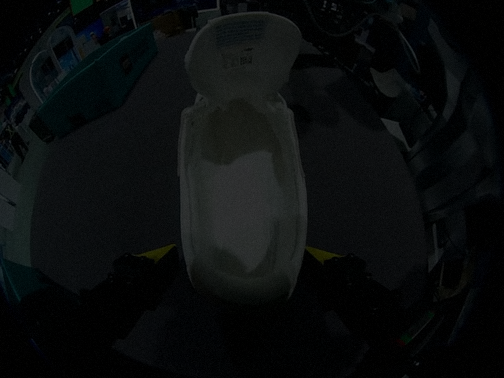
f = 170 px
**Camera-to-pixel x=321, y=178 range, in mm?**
209 mm

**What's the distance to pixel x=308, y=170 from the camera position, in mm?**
212 mm

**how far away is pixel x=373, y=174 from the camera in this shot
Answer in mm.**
215 mm

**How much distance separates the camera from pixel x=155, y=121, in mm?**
243 mm

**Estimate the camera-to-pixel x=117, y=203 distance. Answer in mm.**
185 mm

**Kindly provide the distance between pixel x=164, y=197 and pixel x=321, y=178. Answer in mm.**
206 mm

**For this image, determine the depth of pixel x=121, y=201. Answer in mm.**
187 mm

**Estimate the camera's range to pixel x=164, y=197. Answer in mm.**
192 mm

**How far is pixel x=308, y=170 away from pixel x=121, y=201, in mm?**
263 mm

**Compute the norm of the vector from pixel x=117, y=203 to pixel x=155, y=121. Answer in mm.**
150 mm

